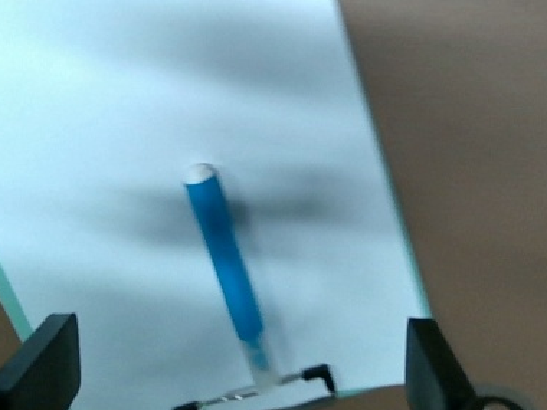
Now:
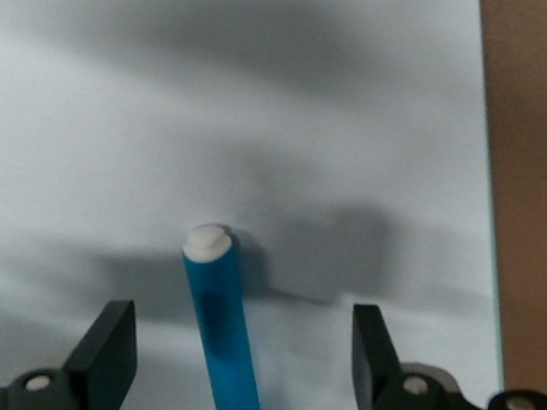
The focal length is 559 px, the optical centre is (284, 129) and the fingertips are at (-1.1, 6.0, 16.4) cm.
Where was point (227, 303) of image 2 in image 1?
[217, 212]
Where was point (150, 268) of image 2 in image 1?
[164, 198]
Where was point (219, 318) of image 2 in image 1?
[211, 220]
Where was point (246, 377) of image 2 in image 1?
[238, 264]
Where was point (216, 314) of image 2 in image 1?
[209, 218]
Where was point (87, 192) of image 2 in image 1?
[118, 151]
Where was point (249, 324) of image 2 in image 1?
[234, 227]
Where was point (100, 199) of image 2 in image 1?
[127, 155]
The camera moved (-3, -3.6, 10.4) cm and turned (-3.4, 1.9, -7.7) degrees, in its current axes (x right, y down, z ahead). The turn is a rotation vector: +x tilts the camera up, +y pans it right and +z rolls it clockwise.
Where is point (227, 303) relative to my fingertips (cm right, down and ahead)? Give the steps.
Match in image 1: (217, 212)
Lens distortion: small
With the camera's turn undone = (217, 212) rotated by (3.4, -1.9, 7.7) degrees = (190, 168)
Parallax in y = 168 - 303 = -135 px
Pixels from centre = 168 - 129 = 39 px
Depth = (focal length * move down - pixels from centre * move ahead) / parallax = (559 * (-3.6) - 39 * 10.4) / (-135) = (-2012.4 - 405.6) / (-135) = -2418 / (-135) = 17.9 cm
Right of the camera = (x - centre x) * depth / focal length = (227 - 284) * 17.9 / 559 = -1.8 cm
Down from the camera = (y - centre y) * depth / focal length = (303 - 129) * 17.9 / 559 = 5.6 cm
From the fingertips = (right, down, depth) - fingertips = (-1.8, 5.6, 17.9) - (-1.1, 6.0, 16.4) = (-0.7, -0.4, 1.5) cm
Between the fingers? no
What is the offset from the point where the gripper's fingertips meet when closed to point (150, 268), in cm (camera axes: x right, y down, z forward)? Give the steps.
Match in image 1: (164, 198)
Lens distortion: small
With the camera's turn undone = (164, 198) rotated by (3.4, -1.9, 7.7) degrees = (139, 147)
Parallax in y = 147 - 268 = -121 px
Pixels from centre = 147 - 129 = 18 px
Depth = (focal length * move down - pixels from centre * move ahead) / parallax = (559 * (-3.6) - 18 * 10.4) / (-121) = (-2012.4 - 187.2) / (-121) = -2199.6 / (-121) = 18.2 cm
Right of the camera = (x - centre x) * depth / focal length = (150 - 284) * 18.2 / 559 = -4.4 cm
Down from the camera = (y - centre y) * depth / focal length = (268 - 129) * 18.2 / 559 = 4.5 cm
From the fingertips = (right, down, depth) - fingertips = (-4.4, 4.5, 18.2) - (-1.1, 6.0, 16.4) = (-3.3, -1.5, 1.8) cm
Between the fingers? no
